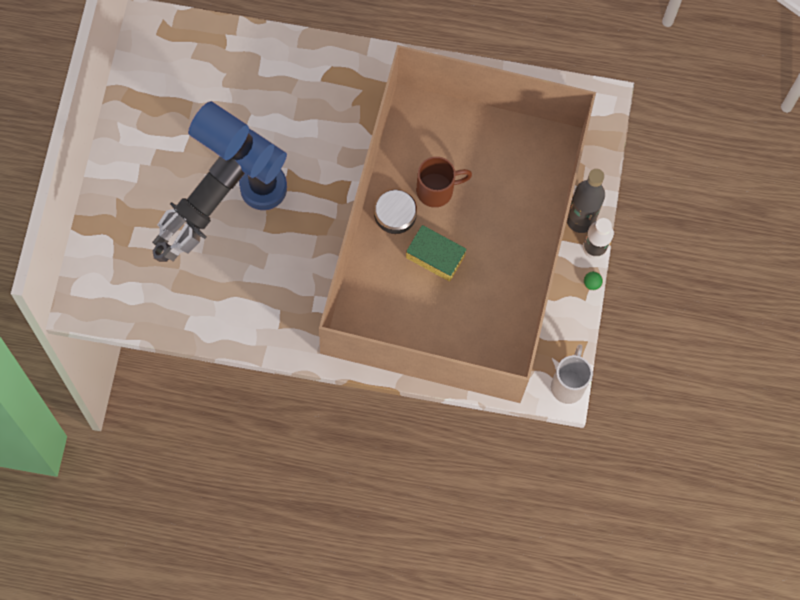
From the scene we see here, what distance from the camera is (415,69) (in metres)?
3.442

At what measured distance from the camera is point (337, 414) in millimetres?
4136

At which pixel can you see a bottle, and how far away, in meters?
(598, 239), 3.331 meters

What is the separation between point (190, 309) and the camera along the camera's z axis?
3.367 m

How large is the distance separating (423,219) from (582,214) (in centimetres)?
32.1

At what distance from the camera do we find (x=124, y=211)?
11.241ft

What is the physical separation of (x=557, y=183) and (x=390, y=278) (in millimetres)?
394

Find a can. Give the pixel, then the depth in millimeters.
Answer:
[395,211], 3402 millimeters

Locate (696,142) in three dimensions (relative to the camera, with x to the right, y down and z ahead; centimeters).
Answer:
(75.5, -40.1, 438.2)

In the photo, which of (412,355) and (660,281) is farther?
(660,281)

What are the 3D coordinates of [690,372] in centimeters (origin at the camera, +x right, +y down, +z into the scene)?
(70.8, 17.7, 419.4)

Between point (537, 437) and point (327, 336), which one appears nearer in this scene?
point (327, 336)

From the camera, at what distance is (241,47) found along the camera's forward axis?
3.544 metres

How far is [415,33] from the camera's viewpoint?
14.613 ft

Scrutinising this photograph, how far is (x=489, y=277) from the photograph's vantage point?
3.402m

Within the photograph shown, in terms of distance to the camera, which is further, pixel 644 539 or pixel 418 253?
pixel 644 539

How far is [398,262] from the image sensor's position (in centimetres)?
340.6

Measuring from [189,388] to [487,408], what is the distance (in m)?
1.058

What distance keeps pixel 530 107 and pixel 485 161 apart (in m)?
0.142
